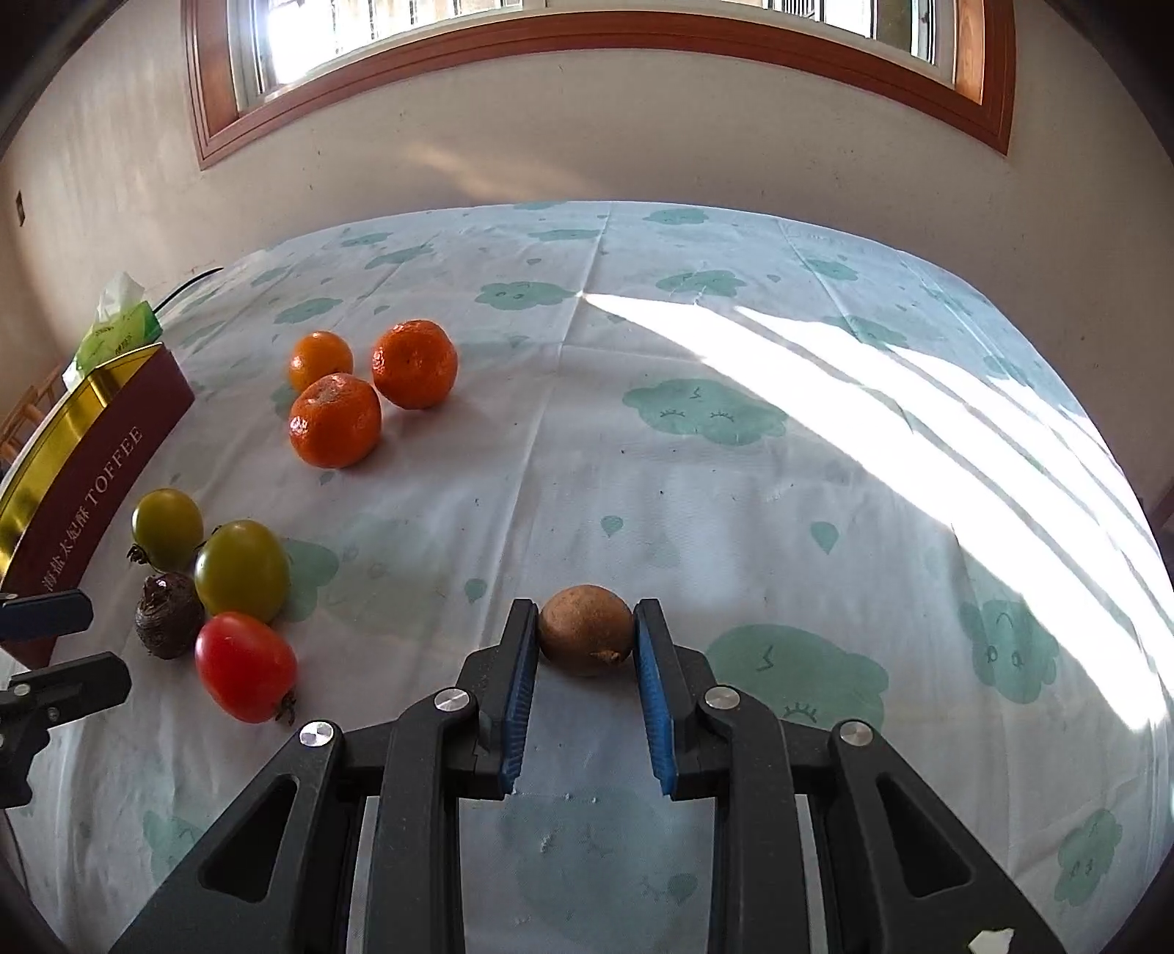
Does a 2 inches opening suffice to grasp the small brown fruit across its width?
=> Yes
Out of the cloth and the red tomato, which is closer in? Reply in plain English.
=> Looking at the cloth and the red tomato, the camera sits closer to the red tomato.
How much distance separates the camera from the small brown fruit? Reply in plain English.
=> Measured from the camera, the small brown fruit is 4 inches away.
